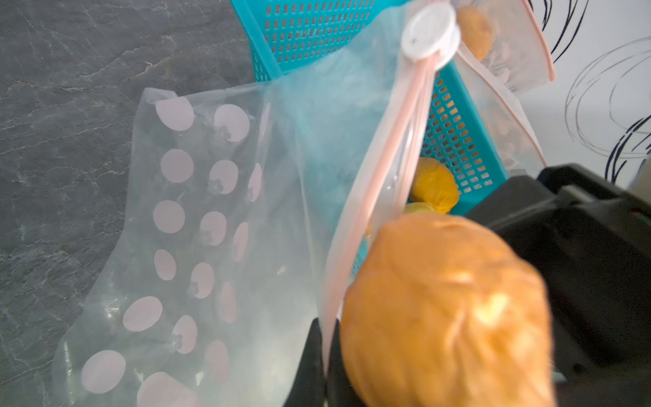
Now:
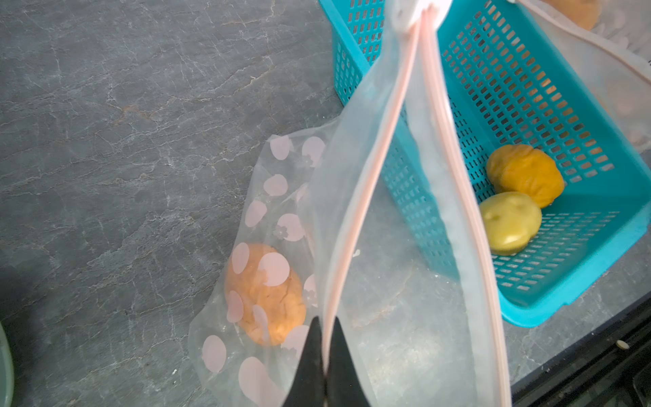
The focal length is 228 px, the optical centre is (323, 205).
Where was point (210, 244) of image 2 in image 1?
[95, 282]
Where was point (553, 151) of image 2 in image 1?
[453, 165]
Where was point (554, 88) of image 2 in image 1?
[456, 110]
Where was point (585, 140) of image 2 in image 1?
[475, 159]
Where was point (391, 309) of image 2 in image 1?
hidden
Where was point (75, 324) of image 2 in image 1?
out of view
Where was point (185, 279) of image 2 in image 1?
[61, 332]
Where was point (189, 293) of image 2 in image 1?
[68, 348]
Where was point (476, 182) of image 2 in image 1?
hidden
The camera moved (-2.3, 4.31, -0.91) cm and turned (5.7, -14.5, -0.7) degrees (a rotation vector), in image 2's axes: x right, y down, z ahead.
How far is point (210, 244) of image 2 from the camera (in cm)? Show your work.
Match in image 1: (95, 282)
Lens distortion: small
Corrected for the turn = (95, 282) rotated by (-5.7, 14.5, 0.7) degrees = (183, 289)
Parallax in y = 289 - 244 = 45 px
Pixels from centre = 289 - 205 = 84 px
Depth = (focal length * move down - pixels from centre * move ahead) / parallax = (228 * 4.31 - 84 * (-0.91)) / 45 = (982.68 - (-76.44)) / 45 = 1059.12 / 45 = 23.5 cm
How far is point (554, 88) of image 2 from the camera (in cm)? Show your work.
Match in image 1: (456, 110)
Lens distortion: small, but non-square pixels can throw off triangulation
Estimated depth ≈ 27.4 cm
